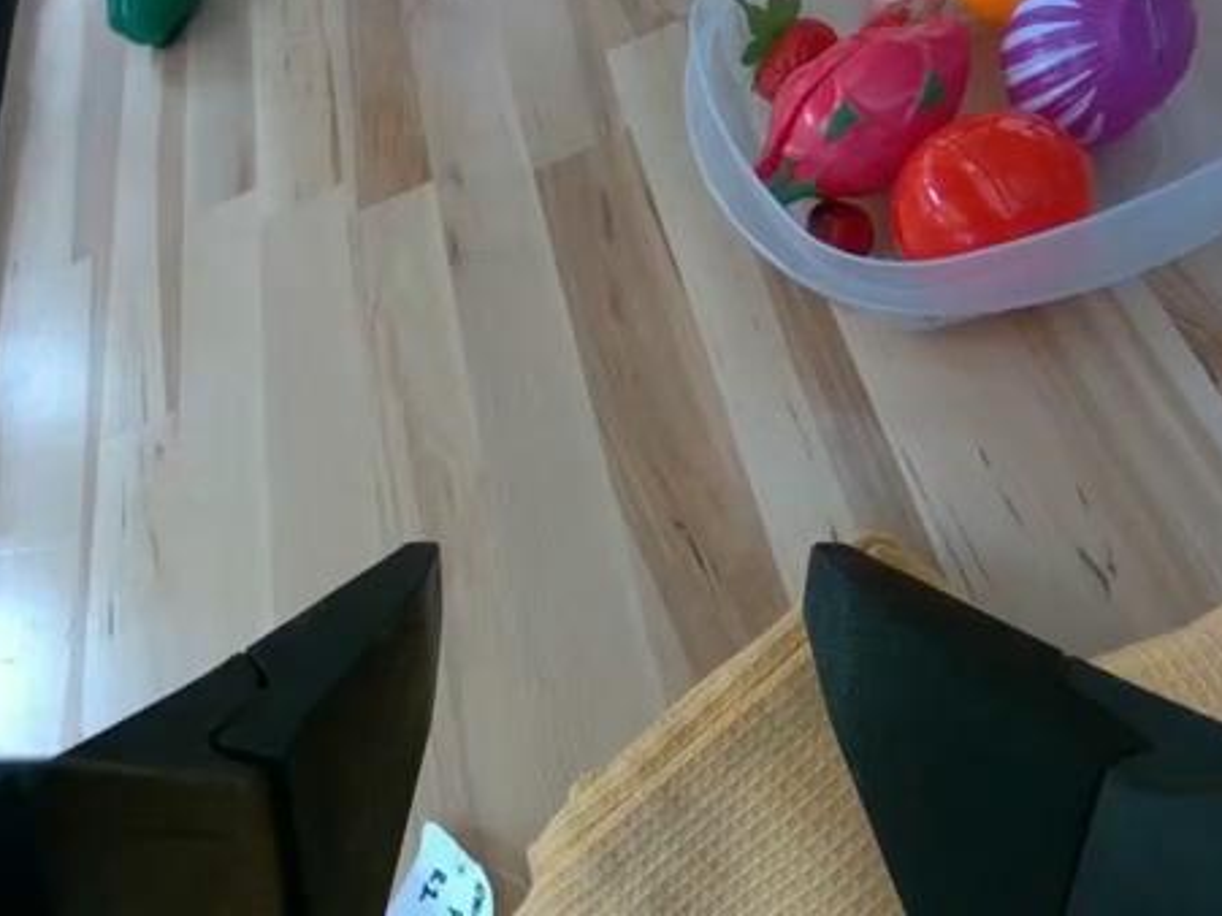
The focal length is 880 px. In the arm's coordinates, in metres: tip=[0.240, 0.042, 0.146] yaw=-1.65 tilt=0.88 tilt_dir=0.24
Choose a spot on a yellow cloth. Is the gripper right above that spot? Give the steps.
Yellow cloth: pixel (762, 795)
Going straight down, the gripper lands at: (785, 731)
Error right in the image ~ -0.008 m
Error up in the image ~ -0.014 m
Image right, in the arm's axes = (cos(yaw), sin(yaw)) = (cos(-1.65), sin(-1.65)) = (-0.079, -0.997)
Image up, in the arm's axes = (-sin(yaw), cos(yaw)) = (0.997, -0.079)
Move = error right * image right + error up * image up = -0.008 * (-0.079, -0.997) + (-0.014) * (0.997, -0.079) = (-0.013, 0.009) m
Target = tip + move = (0.240, 0.042) + (-0.013, 0.009) = (0.227, 0.051) m
Length of the move = sqrt((-0.013)**2 + 0.009**2) = 0.016 m
Lined up (within 0.02 m)? 0.016 < 0.02, so yes
